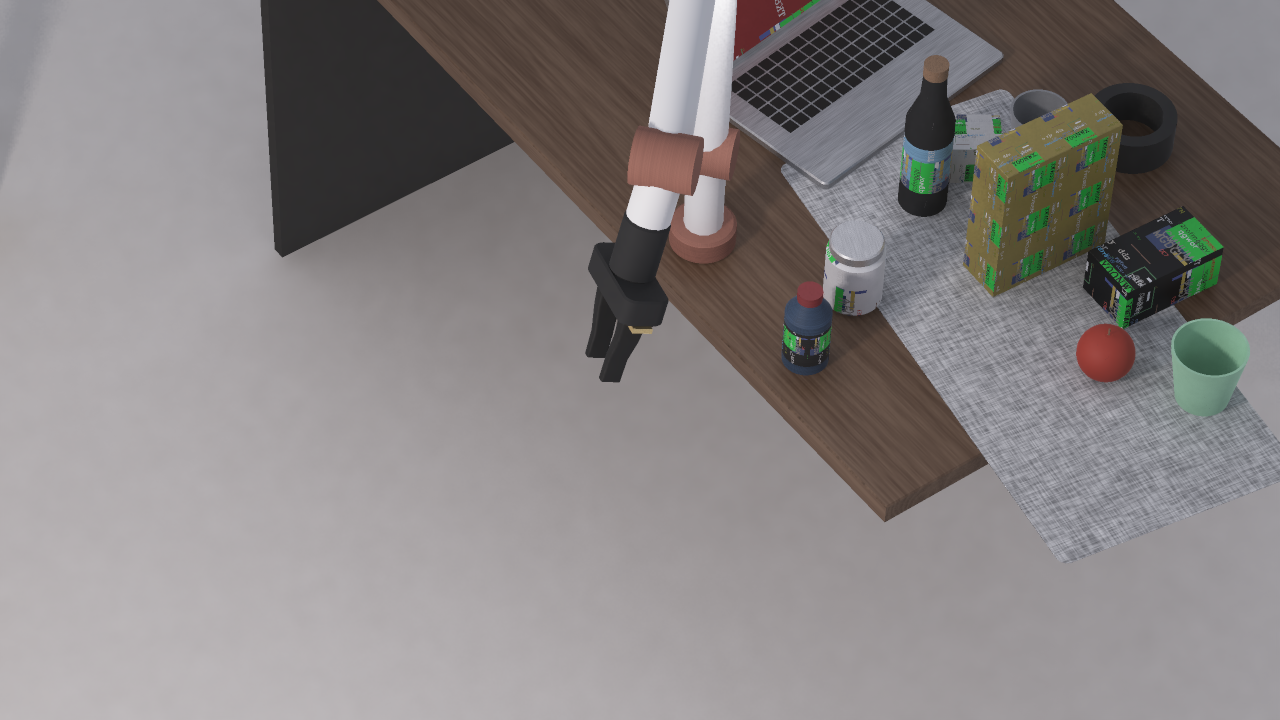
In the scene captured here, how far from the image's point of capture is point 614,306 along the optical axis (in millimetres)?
4477

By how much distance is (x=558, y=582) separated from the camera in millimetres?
5785

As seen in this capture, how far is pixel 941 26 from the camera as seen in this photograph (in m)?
5.44

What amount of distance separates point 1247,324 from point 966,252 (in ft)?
3.52

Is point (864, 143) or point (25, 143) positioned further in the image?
point (25, 143)

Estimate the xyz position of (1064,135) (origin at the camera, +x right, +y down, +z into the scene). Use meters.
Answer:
(0.496, -0.263, 5.045)

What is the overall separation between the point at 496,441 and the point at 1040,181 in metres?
1.17

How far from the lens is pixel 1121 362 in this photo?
5027 millimetres

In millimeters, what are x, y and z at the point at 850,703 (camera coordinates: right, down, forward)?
(276, 451, 5663)

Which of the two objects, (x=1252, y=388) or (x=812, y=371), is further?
(x=1252, y=388)

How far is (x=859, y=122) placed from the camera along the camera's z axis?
17.468ft

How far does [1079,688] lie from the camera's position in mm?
5689

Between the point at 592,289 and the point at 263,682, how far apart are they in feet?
2.71

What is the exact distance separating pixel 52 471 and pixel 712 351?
3.069 ft

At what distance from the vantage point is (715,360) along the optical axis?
6.05m

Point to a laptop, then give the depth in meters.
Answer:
(841, 76), 5.375 meters

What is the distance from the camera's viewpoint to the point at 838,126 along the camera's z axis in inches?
209.40

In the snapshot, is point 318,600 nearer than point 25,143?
Yes
